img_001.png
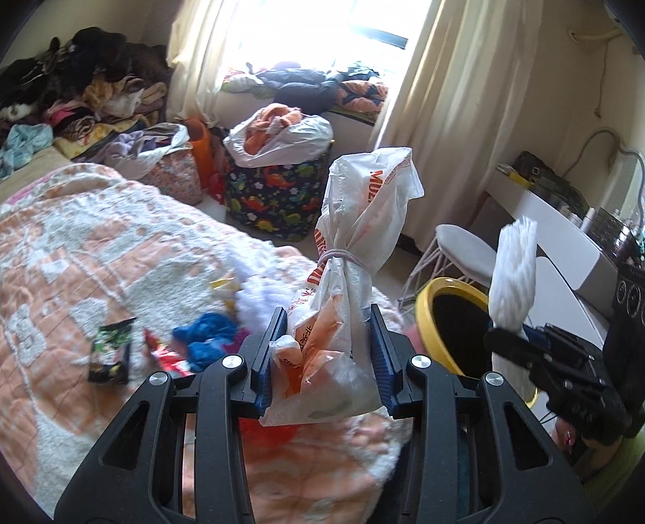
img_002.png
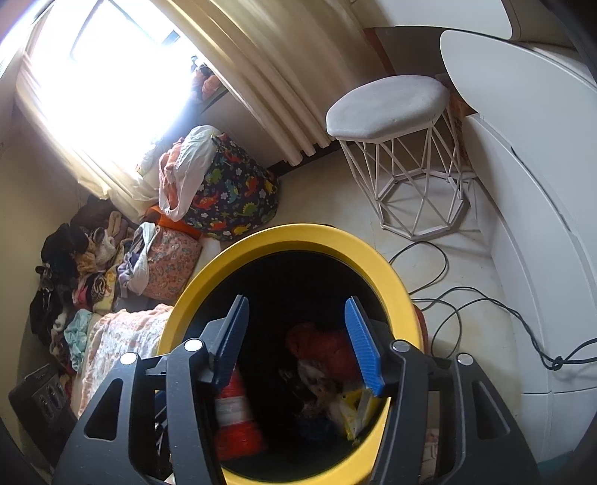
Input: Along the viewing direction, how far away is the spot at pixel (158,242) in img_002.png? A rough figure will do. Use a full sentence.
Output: The distance from the camera to the spot at pixel (158,242) in img_002.png is 129 cm.
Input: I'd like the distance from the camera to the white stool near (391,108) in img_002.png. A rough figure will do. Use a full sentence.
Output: The white stool near (391,108) in img_002.png sits 42 cm from the camera.
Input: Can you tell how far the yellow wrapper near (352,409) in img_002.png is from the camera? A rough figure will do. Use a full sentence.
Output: The range from the camera to the yellow wrapper near (352,409) in img_002.png is 23 cm.
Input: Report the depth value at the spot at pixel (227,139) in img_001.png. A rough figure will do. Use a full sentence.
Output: The spot at pixel (227,139) in img_001.png appears at a camera distance of 103 cm.
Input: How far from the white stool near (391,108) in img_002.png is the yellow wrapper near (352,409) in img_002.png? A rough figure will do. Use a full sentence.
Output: The straight-line distance between the yellow wrapper near (352,409) in img_002.png and the white stool near (391,108) in img_002.png is 57 cm.
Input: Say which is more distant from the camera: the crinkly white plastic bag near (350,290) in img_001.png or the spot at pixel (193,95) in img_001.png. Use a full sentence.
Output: Ranking the crinkly white plastic bag near (350,290) in img_001.png and the spot at pixel (193,95) in img_001.png by depth, the farther comes out as the spot at pixel (193,95) in img_001.png.
